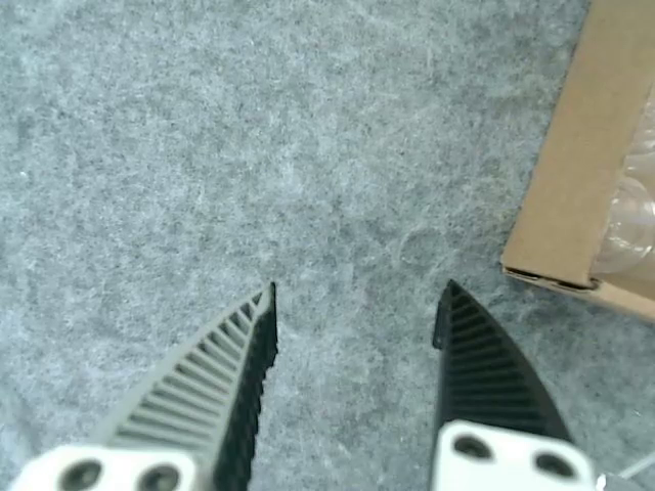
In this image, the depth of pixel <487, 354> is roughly 10.5 cm.
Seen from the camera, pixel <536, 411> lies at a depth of 8.7 cm.
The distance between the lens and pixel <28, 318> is 16.3 cm.
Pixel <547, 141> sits 16.5 cm from the camera.
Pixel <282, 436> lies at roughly 17.2 cm from the camera.
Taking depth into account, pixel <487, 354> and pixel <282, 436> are 9.7 cm apart.
